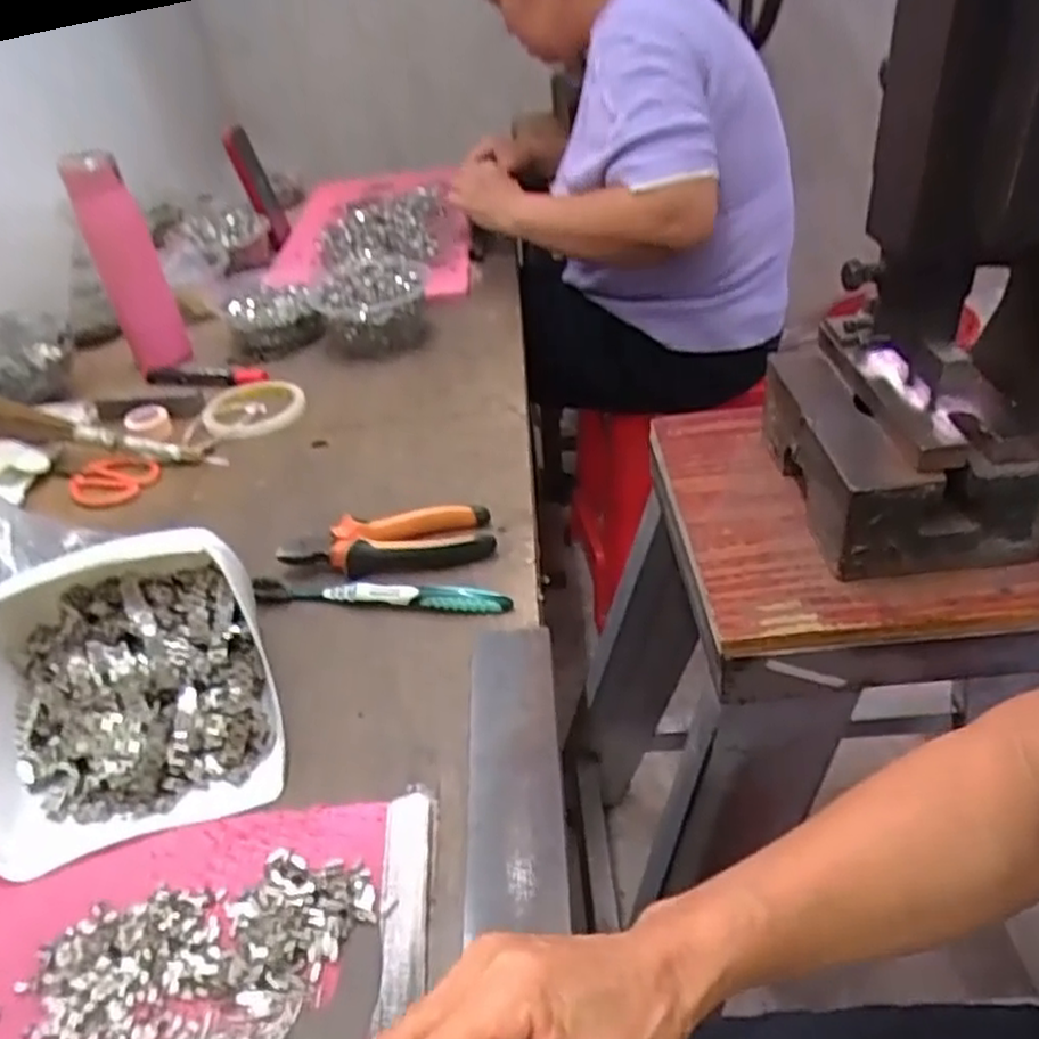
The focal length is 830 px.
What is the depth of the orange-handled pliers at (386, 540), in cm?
60.9
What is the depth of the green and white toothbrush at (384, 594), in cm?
57.0
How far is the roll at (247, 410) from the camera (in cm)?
81.6
